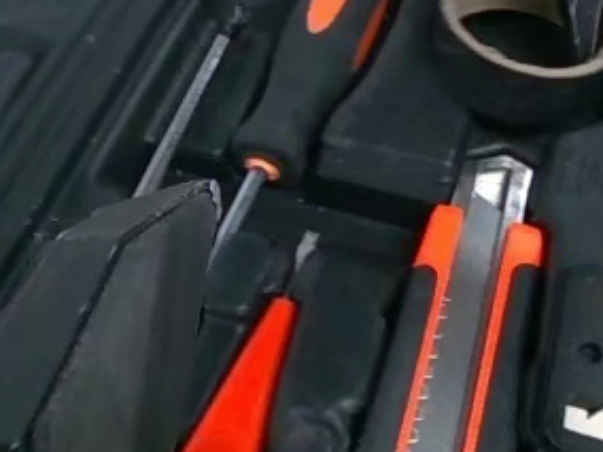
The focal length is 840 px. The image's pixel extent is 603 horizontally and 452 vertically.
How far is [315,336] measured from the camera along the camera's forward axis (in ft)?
0.612

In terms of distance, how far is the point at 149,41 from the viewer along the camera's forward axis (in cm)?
23.0

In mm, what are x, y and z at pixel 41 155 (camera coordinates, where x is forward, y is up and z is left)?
(209, 17, 61)

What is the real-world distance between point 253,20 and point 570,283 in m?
0.121

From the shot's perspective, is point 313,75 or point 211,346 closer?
point 211,346

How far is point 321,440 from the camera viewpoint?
0.177m

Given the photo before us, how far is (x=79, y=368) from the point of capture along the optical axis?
0.229 ft

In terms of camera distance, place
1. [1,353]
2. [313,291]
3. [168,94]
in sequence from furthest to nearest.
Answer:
[168,94]
[313,291]
[1,353]

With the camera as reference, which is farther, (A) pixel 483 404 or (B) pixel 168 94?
(B) pixel 168 94

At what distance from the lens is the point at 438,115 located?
8.41 inches

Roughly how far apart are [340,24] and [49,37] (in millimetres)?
77

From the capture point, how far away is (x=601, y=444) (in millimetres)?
162

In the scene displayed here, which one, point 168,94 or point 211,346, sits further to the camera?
point 168,94

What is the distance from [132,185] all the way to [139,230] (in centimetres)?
13.3

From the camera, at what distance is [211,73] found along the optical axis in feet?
0.759

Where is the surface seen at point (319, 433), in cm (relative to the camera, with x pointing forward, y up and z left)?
(17.8, -4.3, -0.4)

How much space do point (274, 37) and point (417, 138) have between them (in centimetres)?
5.8

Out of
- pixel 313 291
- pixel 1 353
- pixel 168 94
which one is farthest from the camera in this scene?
pixel 168 94

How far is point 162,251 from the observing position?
88 millimetres

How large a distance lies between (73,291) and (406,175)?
0.141 metres

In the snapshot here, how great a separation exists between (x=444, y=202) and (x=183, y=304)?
11.9 cm

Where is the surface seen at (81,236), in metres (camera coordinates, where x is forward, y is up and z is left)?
(0.083, -0.001, 0.020)

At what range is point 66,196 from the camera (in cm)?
20.6
